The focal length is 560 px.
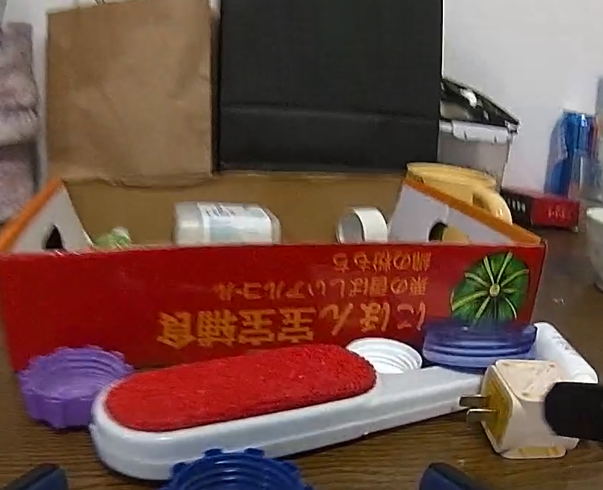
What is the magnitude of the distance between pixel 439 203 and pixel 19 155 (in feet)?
1.554

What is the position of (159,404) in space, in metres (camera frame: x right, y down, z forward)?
(-0.056, 0.063, 0.210)

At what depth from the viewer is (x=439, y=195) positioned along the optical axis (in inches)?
18.79

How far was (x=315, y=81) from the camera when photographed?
2.007ft

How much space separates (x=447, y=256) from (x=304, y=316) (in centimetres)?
9.0

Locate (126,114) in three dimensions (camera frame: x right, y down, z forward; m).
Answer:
(-0.201, -0.159, 0.624)

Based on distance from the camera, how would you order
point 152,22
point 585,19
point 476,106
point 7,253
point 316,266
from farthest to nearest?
point 585,19 > point 476,106 > point 152,22 > point 316,266 > point 7,253

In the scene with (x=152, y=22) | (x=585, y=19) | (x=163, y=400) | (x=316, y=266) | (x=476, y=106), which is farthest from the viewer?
(x=585, y=19)

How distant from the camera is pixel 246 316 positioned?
11.73 inches

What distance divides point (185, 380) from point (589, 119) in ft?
2.465

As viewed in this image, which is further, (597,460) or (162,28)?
(162,28)

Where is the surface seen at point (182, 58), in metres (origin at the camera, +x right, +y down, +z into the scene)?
(-0.133, -0.221, 0.619)

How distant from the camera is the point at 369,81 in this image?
0.619 meters

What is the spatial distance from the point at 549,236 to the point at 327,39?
14.39 inches

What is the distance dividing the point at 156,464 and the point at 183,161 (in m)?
0.483

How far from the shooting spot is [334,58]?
0.608 metres

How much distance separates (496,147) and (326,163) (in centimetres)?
22.3

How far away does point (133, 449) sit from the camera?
0.629ft

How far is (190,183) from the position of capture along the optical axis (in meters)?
0.502

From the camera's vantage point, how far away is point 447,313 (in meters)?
0.328

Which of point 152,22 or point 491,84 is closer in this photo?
point 152,22

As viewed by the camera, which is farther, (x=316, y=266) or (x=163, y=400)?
(x=316, y=266)

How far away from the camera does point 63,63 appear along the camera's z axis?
0.618 meters
